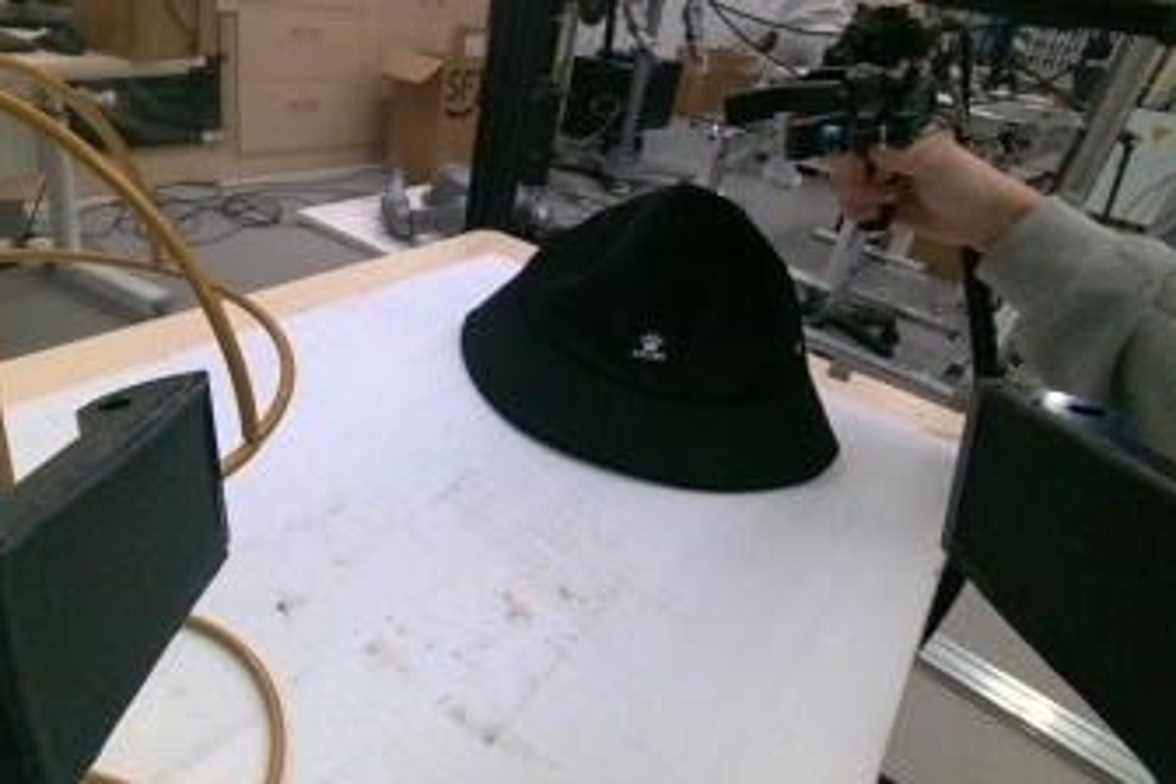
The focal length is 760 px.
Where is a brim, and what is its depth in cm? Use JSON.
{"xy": [757, 442], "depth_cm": 54.3}
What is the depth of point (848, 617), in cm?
42.7
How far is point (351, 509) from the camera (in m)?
0.442
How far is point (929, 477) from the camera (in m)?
0.577
